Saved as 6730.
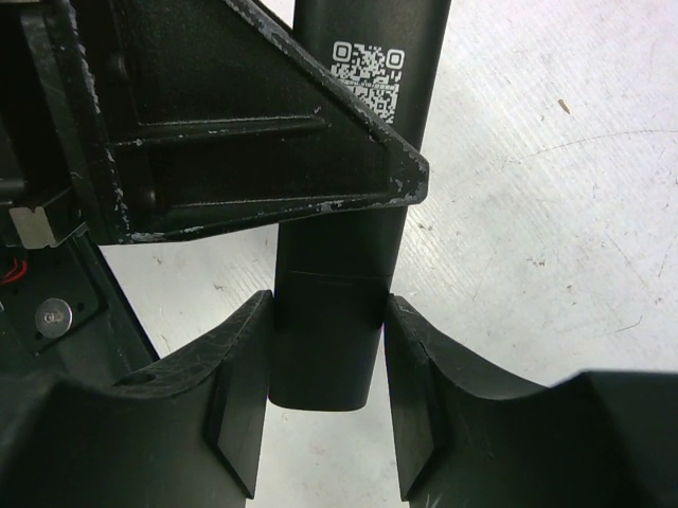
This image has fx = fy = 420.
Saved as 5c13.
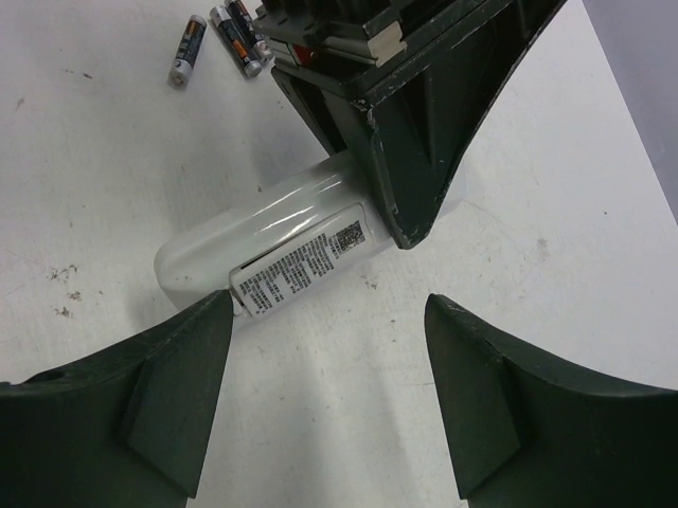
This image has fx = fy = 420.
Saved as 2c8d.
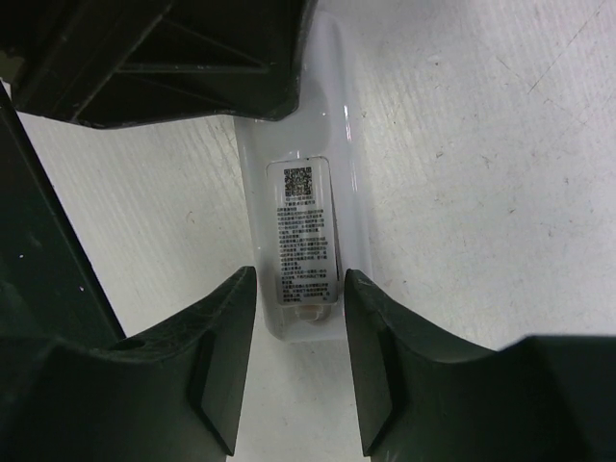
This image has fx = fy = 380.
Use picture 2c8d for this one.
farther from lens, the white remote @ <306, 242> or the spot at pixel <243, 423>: The spot at pixel <243, 423>.
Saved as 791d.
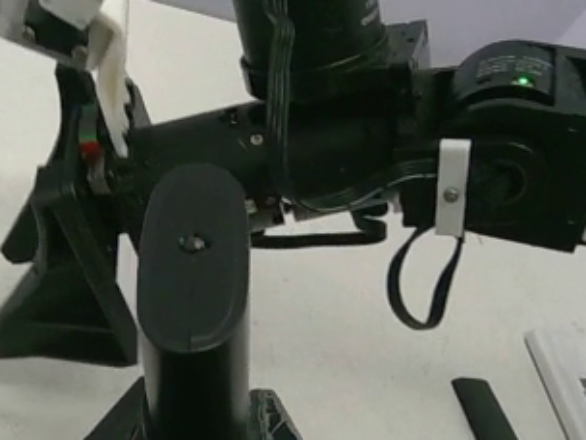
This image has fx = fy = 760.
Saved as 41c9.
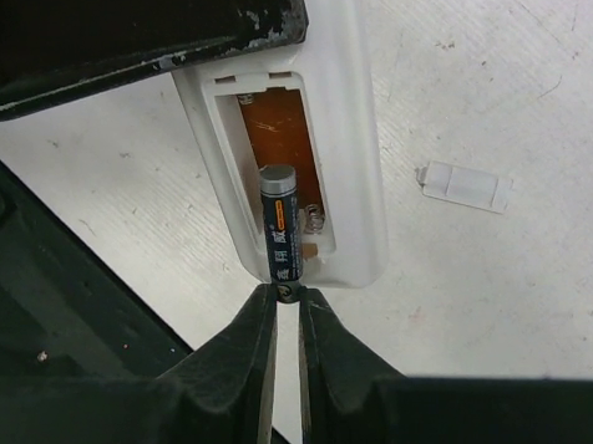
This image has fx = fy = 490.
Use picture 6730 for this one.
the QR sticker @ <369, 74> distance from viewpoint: 11 cm.
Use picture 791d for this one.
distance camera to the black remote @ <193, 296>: 9 cm.
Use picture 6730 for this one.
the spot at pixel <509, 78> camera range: 30 cm.
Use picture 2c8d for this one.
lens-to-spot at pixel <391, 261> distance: 17 cm.
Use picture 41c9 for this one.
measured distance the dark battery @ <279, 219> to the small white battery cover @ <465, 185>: 22 cm.
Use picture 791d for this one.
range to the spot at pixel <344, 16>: 28 cm.
